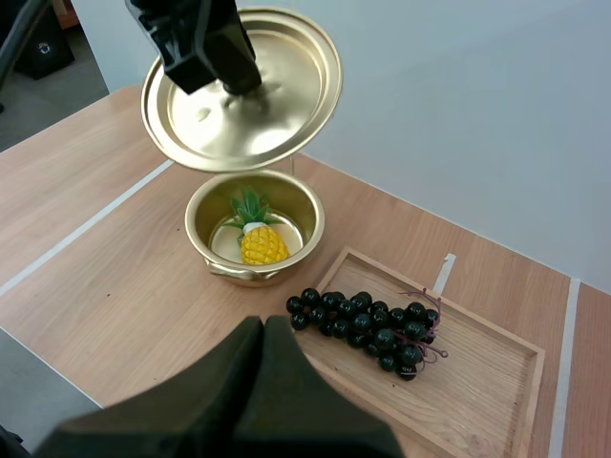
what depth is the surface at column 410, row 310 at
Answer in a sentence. In this image, the depth of the surface at column 410, row 310 is roughly 40.1cm.
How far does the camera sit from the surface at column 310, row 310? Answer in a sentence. Looking through the camera, the surface at column 310, row 310 is about 40.1cm away.
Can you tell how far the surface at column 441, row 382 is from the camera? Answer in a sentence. In this image, the depth of the surface at column 441, row 382 is roughly 40.2cm.
